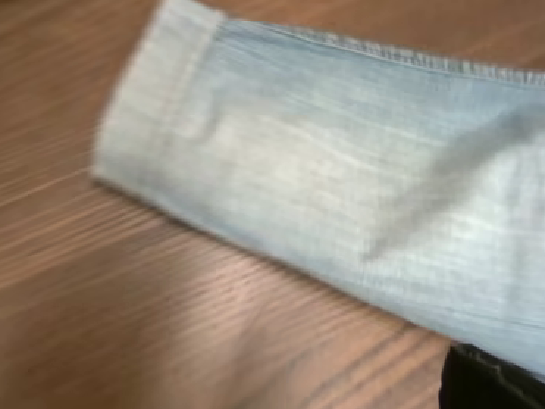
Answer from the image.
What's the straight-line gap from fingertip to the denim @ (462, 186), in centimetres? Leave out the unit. 20.7
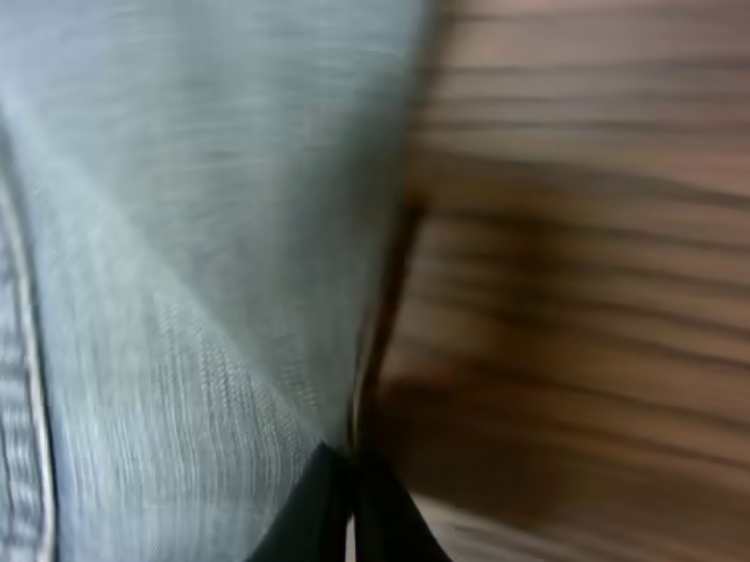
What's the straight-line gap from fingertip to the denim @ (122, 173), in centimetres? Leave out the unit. 7.9
